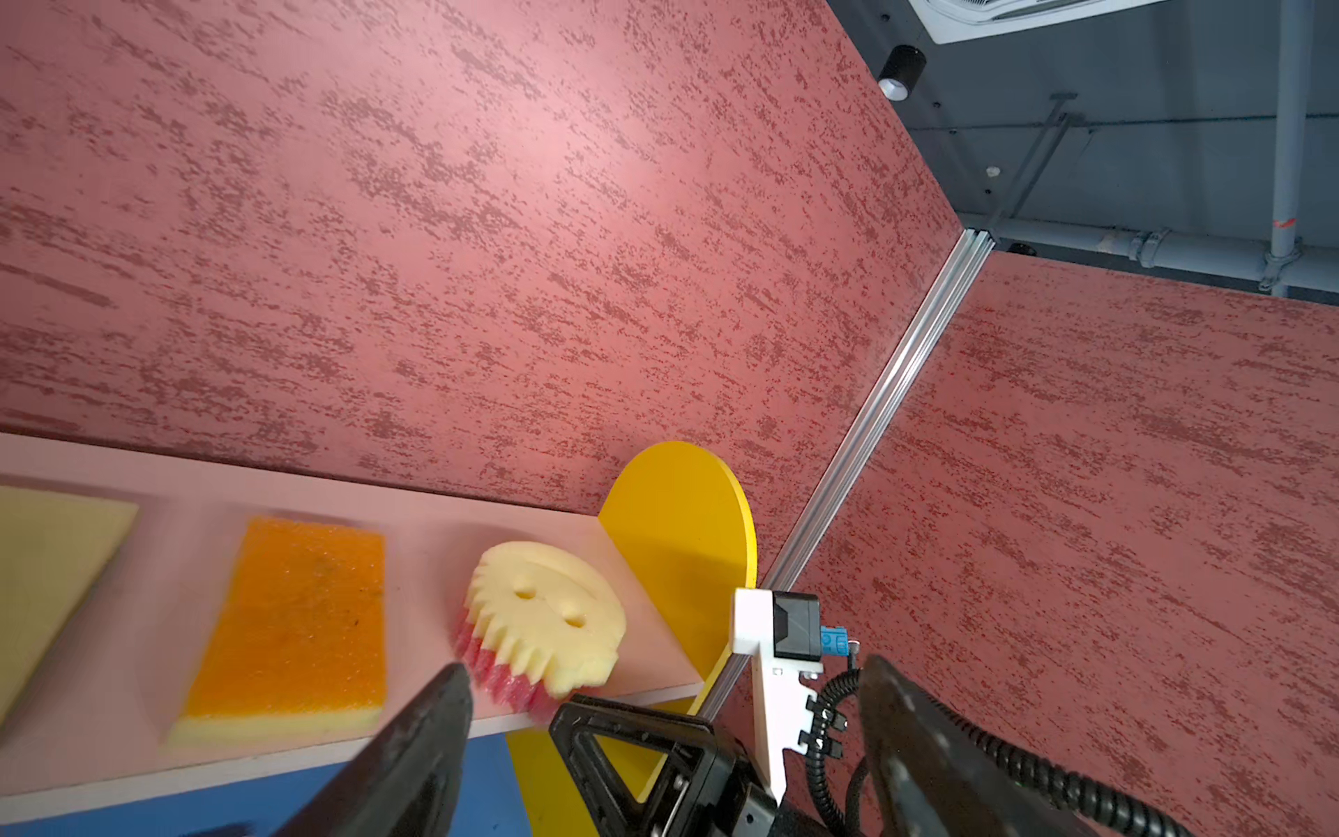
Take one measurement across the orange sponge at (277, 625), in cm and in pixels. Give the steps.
True size ≈ 11.4 cm
Edges: (276, 742), (279, 517)
Size in pixels = √((279 − 276)² + (742 − 517)²) = 225 px
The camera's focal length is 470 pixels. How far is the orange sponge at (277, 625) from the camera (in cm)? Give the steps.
Distance from the camera = focal length × true size / size in pixels = 470 × 11.4 / 225 = 23.8 cm
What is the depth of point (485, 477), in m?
0.471
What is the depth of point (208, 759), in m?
0.177
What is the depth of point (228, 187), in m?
0.300
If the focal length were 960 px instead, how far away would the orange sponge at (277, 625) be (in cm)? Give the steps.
Distance from the camera = focal length × true size / size in pixels = 960 × 11.4 / 225 = 48.6 cm
